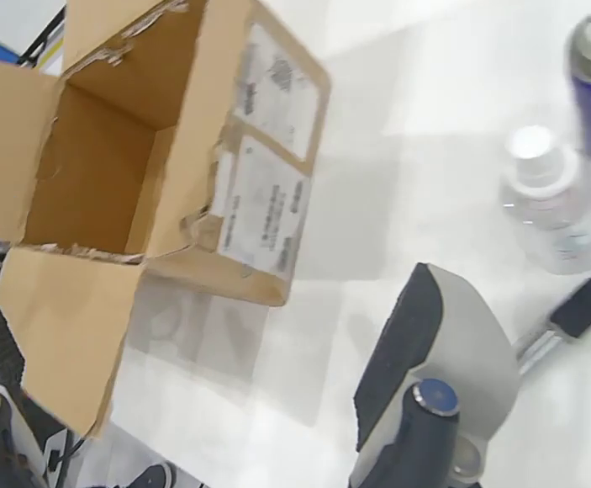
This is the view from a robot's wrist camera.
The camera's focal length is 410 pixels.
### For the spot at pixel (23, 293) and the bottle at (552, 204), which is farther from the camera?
spot at pixel (23, 293)

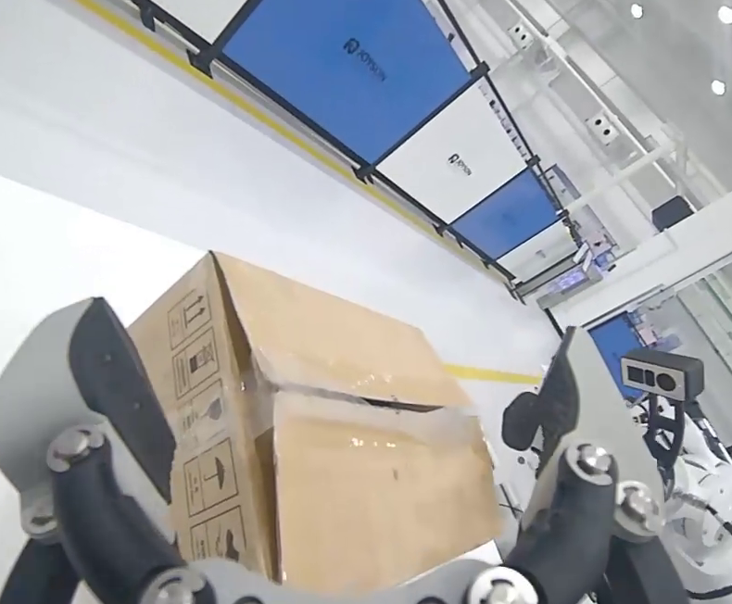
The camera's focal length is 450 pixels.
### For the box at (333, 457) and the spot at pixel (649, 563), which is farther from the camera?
box at (333, 457)

